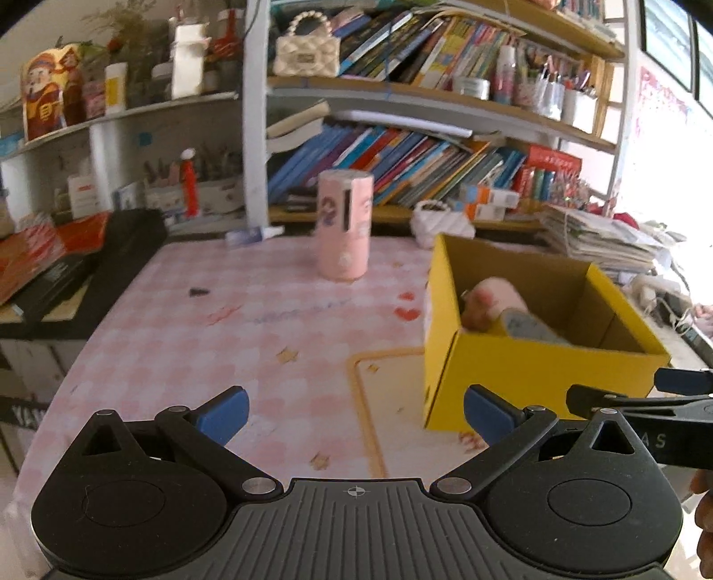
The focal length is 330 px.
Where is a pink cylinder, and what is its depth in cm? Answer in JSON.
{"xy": [345, 192], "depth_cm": 44.8}
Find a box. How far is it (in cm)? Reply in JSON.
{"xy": [612, 353], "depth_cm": 21.9}
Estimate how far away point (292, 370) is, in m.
0.35
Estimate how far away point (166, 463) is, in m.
0.06
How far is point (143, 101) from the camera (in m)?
0.55
